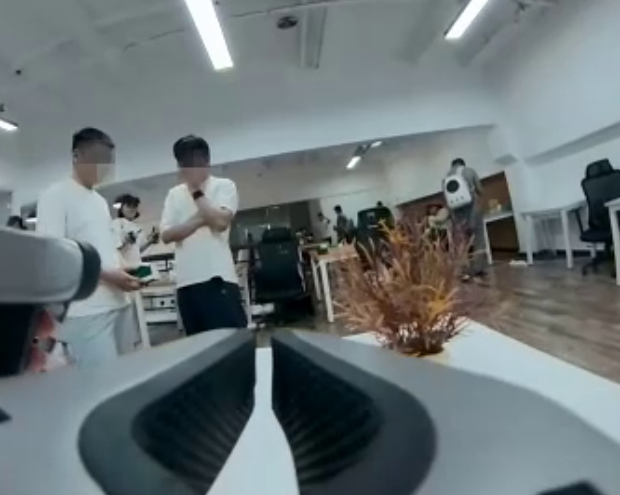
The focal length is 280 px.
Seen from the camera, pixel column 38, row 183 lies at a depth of 3220 mm.
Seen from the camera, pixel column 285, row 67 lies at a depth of 3545 mm.
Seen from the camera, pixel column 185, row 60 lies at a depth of 3085 mm.
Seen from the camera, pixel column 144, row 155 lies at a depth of 3439 mm.
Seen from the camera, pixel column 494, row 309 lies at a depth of 2994 mm.
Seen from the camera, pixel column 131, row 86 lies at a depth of 3251 mm.
